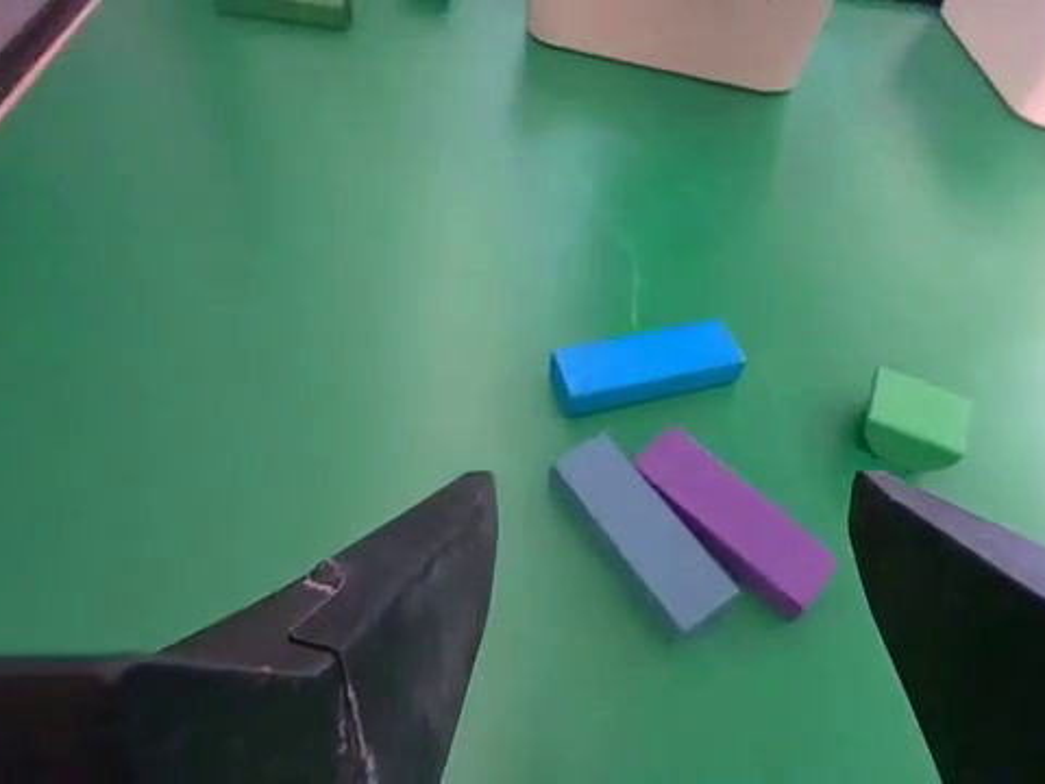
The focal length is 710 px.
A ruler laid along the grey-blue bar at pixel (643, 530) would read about 0.074 metres.
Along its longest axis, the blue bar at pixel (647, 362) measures 0.078 metres.
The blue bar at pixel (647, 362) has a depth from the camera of 0.280 metres.
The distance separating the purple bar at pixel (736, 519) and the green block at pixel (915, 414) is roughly 0.089 metres.
